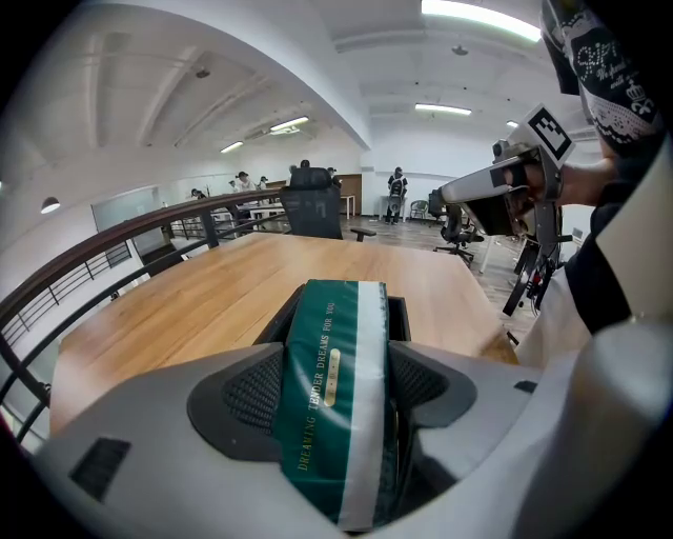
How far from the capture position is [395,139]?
3.644 m

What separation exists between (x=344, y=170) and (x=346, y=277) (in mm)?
5367

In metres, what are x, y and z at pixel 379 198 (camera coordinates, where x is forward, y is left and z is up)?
(4.626, -1.400, 2.171)

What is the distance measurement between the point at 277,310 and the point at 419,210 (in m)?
5.341

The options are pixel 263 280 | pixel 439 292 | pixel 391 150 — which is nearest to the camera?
pixel 439 292

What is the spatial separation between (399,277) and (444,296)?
0.118m

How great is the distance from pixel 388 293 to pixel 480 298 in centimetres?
22.7

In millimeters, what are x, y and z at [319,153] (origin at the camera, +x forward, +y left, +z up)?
(4555, 495, 3784)

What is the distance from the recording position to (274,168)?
16.553 ft

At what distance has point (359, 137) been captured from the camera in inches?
113.76

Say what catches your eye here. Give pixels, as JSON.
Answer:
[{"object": "green packet", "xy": [318, 385]}]

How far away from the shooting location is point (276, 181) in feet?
17.351

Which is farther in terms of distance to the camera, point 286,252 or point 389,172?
point 389,172

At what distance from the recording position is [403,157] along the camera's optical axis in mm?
3845

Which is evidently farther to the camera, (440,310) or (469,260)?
(469,260)

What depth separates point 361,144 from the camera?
11.324ft

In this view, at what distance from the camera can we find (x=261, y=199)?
110.0cm

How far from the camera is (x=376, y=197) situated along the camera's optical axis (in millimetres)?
4639
